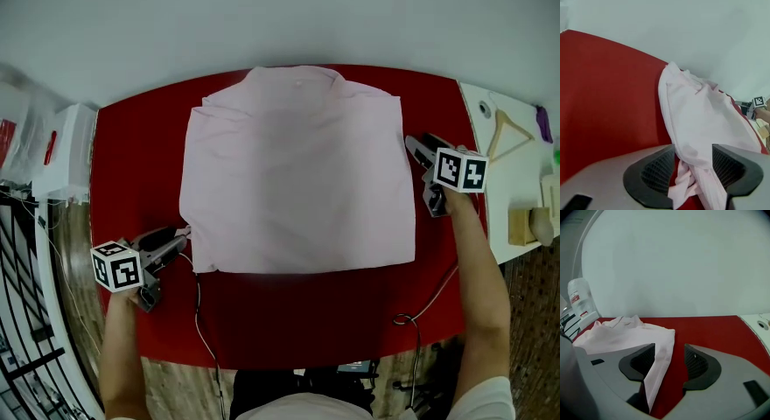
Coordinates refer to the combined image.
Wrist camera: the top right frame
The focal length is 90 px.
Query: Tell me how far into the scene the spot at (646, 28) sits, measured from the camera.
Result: Its depth is about 27.7 cm.
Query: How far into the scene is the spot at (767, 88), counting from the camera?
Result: The depth is 72.6 cm.
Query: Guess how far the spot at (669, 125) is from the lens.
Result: About 16.4 cm.
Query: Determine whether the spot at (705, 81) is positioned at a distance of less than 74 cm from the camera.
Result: Yes.
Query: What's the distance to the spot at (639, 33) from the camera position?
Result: The spot at (639, 33) sits about 28.9 cm away.
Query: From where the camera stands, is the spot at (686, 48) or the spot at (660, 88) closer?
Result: Pretty sure it's the spot at (660, 88).
